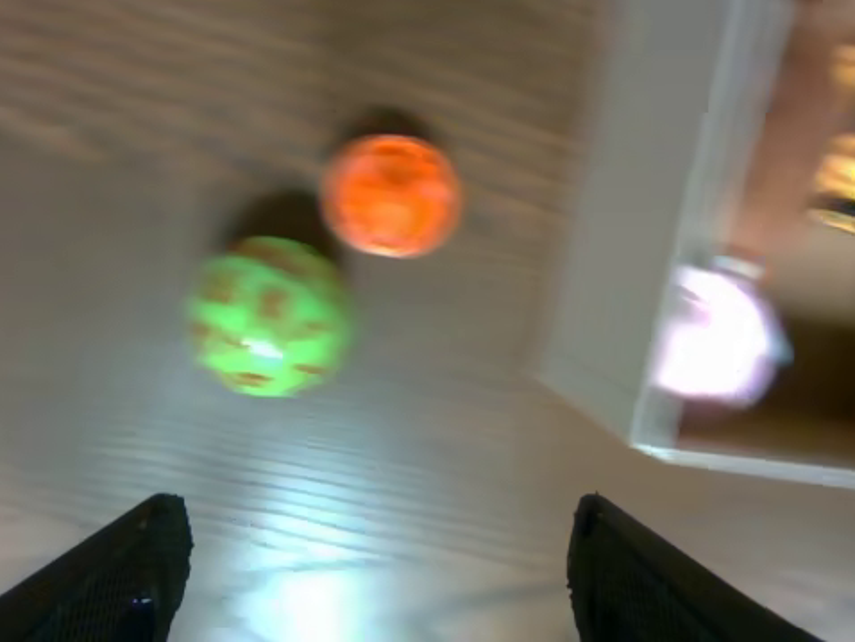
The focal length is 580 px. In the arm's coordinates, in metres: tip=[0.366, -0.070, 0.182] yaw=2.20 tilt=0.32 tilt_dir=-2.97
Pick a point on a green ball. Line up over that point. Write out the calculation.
Green ball: pixel (270, 299)
Where the gripper would land: (316, 349)
Error right in the image ~ -0.018 m
Error up in the image ~ 0.019 m
Image right, in the arm's axes = (cos(yaw), sin(yaw)) = (cos(2.20), sin(2.20)) = (-0.589, 0.808)
Image up, in the arm's axes = (-sin(yaw), cos(yaw)) = (-0.808, -0.589)
Move = error right * image right + error up * image up = -0.018 * (-0.589, 0.808) + 0.019 * (-0.808, -0.589) = (-0.005, -0.026) m
New position = tip + move = (0.366, -0.070) + (-0.005, -0.026) = (0.361, -0.096) m
Distance to move = sqrt((-0.005)**2 + (-0.026)**2) = 0.026 m
Lined up before the move (within 0.02 m)? 0.026 >= 0.02, so no
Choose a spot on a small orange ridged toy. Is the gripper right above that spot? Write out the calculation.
Small orange ridged toy: pixel (390, 204)
Where the gripper would land: (316, 349)
Error right in the image ~ 0.033 m
Error up in the image ~ 0.056 m
Image right, in the arm's axes = (cos(yaw), sin(yaw)) = (cos(2.20), sin(2.20)) = (-0.589, 0.808)
Image up, in the arm's axes = (-sin(yaw), cos(yaw)) = (-0.808, -0.589)
Move = error right * image right + error up * image up = 0.033 * (-0.589, 0.808) + 0.056 * (-0.808, -0.589) = (-0.065, -0.006) m
New position = tip + move = (0.366, -0.070) + (-0.065, -0.006) = (0.301, -0.076) m
Distance to move = sqrt((-0.065)**2 + (-0.006)**2) = 0.065 m
Lined up (within 0.02 m)? 0.065 >= 0.02, so no
